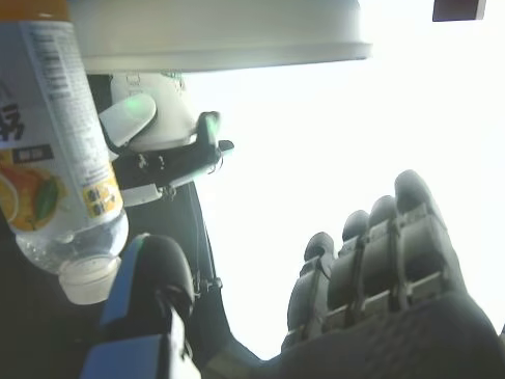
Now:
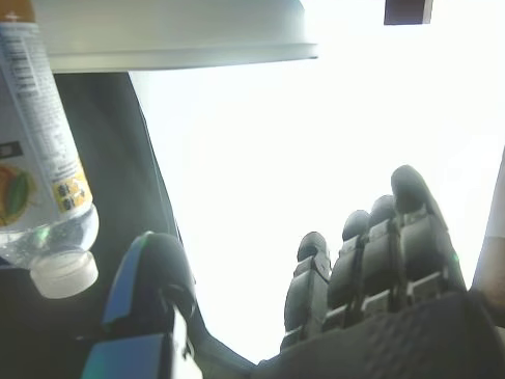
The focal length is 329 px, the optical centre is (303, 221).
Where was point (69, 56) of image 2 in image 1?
[104, 57]
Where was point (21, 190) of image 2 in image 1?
[50, 194]
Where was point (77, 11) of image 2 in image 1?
[112, 11]
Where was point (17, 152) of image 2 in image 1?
[47, 155]
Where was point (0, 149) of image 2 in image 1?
[31, 151]
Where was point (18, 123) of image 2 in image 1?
[49, 125]
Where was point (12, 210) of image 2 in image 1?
[42, 214]
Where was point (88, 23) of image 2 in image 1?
[123, 22]
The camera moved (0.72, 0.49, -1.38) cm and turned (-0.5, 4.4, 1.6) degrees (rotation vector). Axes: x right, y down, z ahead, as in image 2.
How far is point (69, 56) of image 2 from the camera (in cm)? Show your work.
Same point in image 1: (104, 57)
Lens distortion: too large to triangulate
Depth ≈ 19.0 cm
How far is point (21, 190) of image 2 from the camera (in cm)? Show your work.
Same point in image 1: (50, 194)
Lens distortion: too large to triangulate
Depth ≈ 16.1 cm
